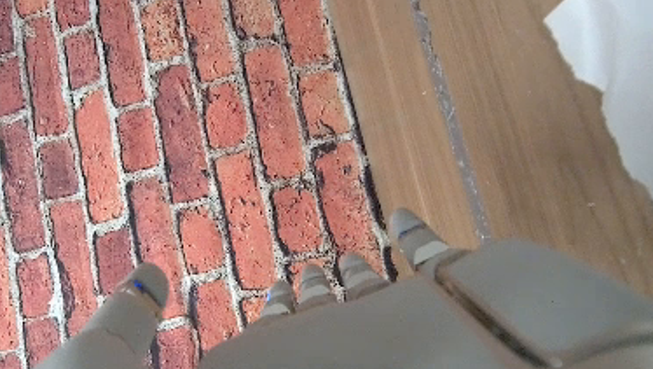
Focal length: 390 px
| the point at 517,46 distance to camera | 19 cm |
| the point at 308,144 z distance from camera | 54 cm |
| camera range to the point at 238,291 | 51 cm |
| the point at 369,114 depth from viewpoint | 49 cm |
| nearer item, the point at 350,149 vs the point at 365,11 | the point at 365,11 |
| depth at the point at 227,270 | 51 cm |
